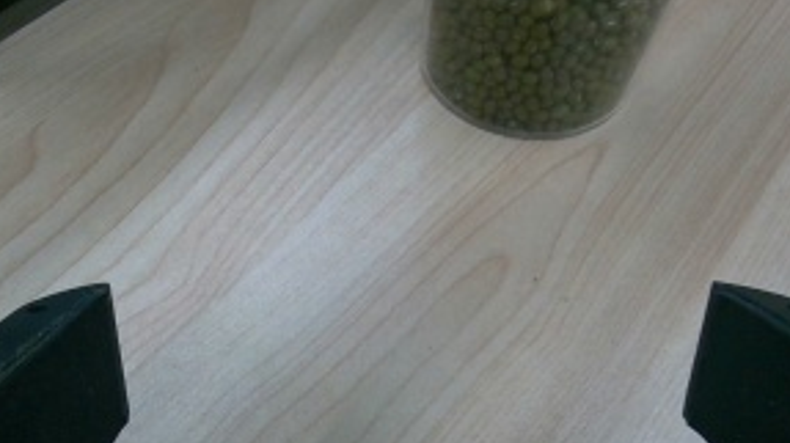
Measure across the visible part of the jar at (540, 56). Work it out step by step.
True size ≈ 4.2 cm
Endpoints: (425, 56), (642, 56)
Apparent size = 642 - 425 = 217 px
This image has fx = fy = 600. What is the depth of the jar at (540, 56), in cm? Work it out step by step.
Depth = focal length × true size / apparent size = 600 × 4.2 / 217 = 11.6 cm
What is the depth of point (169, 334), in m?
0.104
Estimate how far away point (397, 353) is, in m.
0.103
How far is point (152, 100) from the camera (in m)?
0.129
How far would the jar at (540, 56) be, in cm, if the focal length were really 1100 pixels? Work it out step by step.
Depth = focal length × true size / apparent size = 1100 × 4.2 / 217 = 21.3 cm
